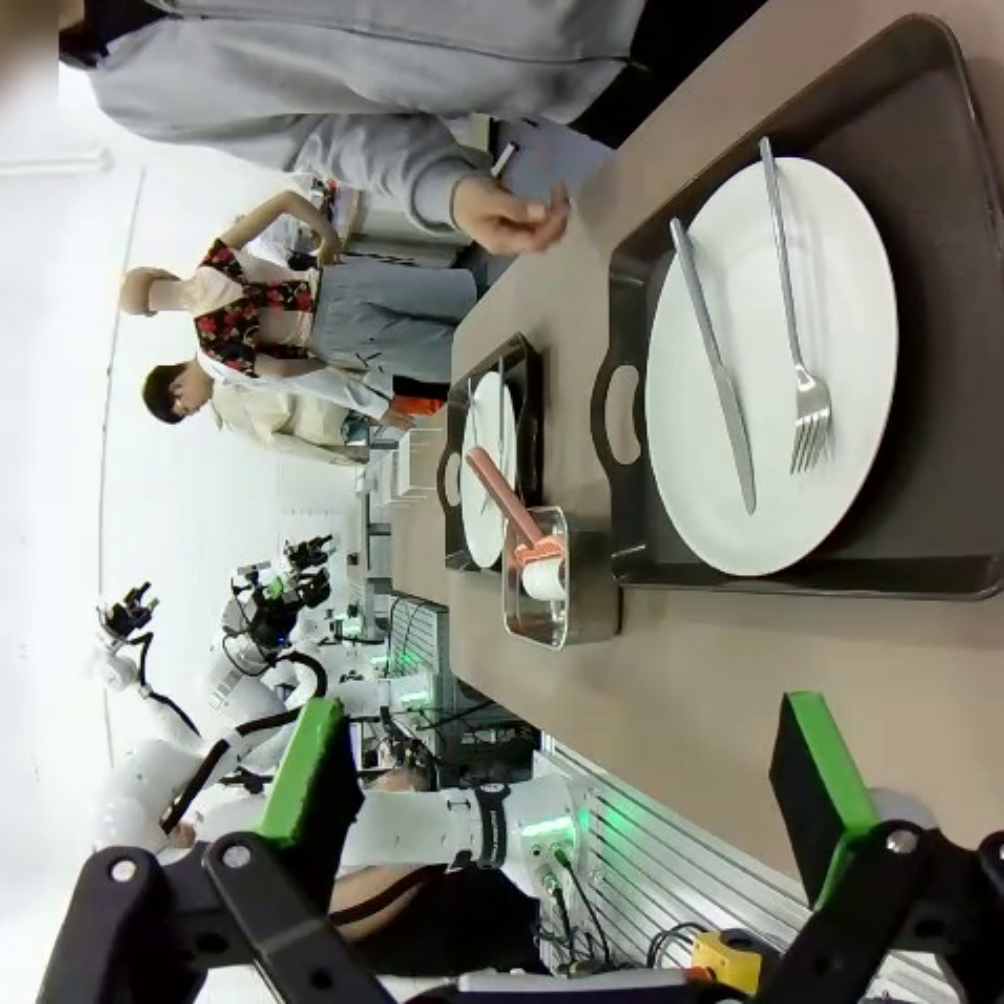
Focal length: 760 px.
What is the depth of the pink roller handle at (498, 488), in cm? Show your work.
Physical span ≈ 10.7 cm
Edge pixels: (472, 450), (537, 543)
Apparent span = √((537 − 472)² + (543 − 450)²) = 113 px
Distance from the camera = focal length × physical span ÷ apparent span = 760 × 10.7 ÷ 113 = 72.0 cm
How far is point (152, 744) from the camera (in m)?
1.034
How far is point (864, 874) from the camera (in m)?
0.088
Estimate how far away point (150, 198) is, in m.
4.339
